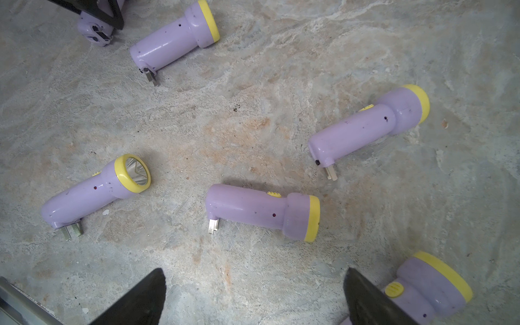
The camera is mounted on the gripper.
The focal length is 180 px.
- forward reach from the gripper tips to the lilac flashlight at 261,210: 4in
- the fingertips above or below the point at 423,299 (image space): above
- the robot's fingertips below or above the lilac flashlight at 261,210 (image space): below
